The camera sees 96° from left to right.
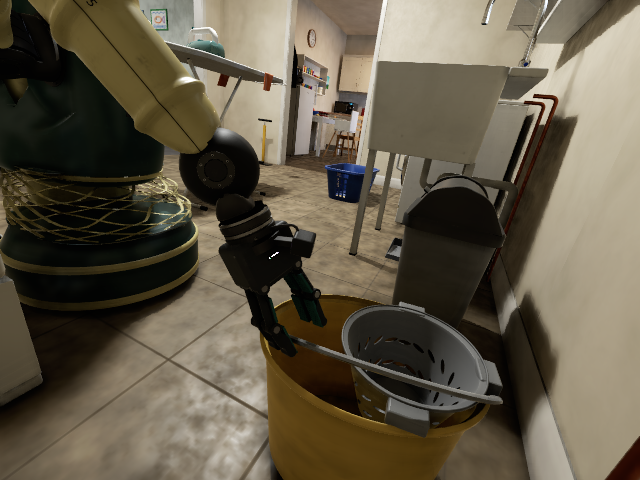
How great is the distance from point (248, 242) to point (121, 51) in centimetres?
20.6

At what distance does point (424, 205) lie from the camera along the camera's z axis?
76.0cm

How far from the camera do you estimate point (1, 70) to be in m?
0.63

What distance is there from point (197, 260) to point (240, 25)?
3904 mm

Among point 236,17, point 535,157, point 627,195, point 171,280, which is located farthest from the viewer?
point 236,17

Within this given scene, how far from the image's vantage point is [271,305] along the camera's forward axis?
1.147ft

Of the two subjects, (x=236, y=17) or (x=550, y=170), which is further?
(x=236, y=17)

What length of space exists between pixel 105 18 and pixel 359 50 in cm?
822.1

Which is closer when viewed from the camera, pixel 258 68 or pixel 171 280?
pixel 171 280

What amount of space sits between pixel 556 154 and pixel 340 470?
3.967 ft

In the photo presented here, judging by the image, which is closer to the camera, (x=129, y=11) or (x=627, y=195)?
(x=129, y=11)

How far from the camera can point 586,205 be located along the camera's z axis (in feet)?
2.31

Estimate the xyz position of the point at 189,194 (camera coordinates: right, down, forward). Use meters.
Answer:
(-0.966, -0.337, 2.129)

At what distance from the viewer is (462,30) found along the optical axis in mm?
2779

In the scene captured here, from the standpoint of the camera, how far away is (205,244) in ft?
4.51

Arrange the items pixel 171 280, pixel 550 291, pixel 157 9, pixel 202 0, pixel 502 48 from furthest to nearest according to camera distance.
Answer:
pixel 157 9 → pixel 202 0 → pixel 502 48 → pixel 171 280 → pixel 550 291

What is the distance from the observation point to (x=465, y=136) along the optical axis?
1110 mm

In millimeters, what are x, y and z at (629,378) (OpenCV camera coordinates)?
(455, 203, 422)

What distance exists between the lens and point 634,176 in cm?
54.9

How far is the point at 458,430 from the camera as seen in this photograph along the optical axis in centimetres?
35.9

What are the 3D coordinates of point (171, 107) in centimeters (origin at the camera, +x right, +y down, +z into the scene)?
(-14.0, -12.5, 27.0)

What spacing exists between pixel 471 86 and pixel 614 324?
2.961 ft

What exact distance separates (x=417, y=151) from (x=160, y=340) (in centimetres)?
114.0
